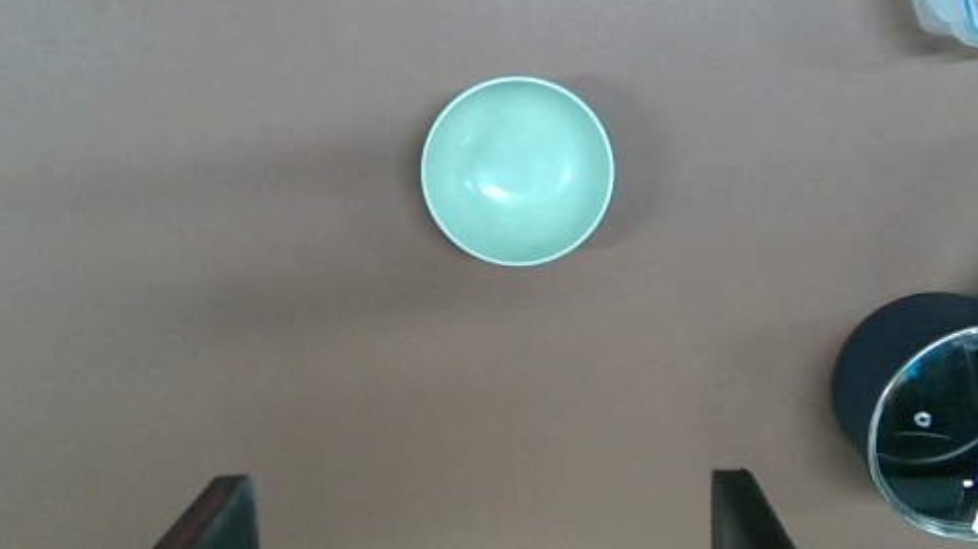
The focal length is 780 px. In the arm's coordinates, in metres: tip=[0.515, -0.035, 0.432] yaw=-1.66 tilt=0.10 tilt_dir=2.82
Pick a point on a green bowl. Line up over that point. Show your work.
Green bowl: at (517, 156)
Where the gripper would land: (531, 157)
Offset right in the picture ≈ -0.010 m
Offset up in the picture ≈ 0.000 m
Picture right, in the arm's axes = (cos(yaw), sin(yaw)) = (cos(-1.66), sin(-1.66)) = (-0.089, -0.996)
Picture up, in the arm's axes = (-sin(yaw), cos(yaw)) = (0.996, -0.089)
Move = offset right * picture right + offset up * picture up = -0.010 * (-0.089, -0.996) + 0.000 * (0.996, -0.089) = (0.001, 0.010) m
New position = tip + move = (0.515, -0.035) + (0.001, 0.010) = (0.516, -0.025) m
Length of the move = sqrt(0.001^2 + 0.010^2) = 0.010 m
Already lined up (within 0.02 m)? 0.010 < 0.02, so yes
